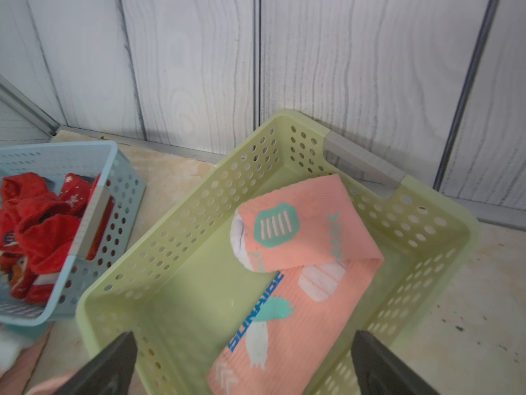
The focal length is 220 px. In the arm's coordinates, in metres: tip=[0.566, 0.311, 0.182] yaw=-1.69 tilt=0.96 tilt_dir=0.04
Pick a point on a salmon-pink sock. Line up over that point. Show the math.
Salmon-pink sock: at (319, 244)
Spot straight below the gripper: (278, 335)
Offset right in the image ≈ 0.048 m
Offset up in the image ≈ 0.074 m
Image right, in the arm's axes = (cos(yaw), sin(yaw)) = (cos(-1.69), sin(-1.69)) = (-0.119, -0.993)
Image up, in the arm's axes = (-sin(yaw), cos(yaw)) = (0.993, -0.119)
Move = offset right × image right + offset up × image up = 0.048 × (-0.119, -0.993) + 0.074 × (0.993, -0.119) = (0.068, -0.056) m
Goal = tip + move = (0.566, 0.311) + (0.068, -0.056) = (0.634, 0.255) m
Distance to move = √(0.068² + (-0.056)²) = 0.088 m
Lined up before the move (within 0.02 m)? 0.088 ≥ 0.02, so no
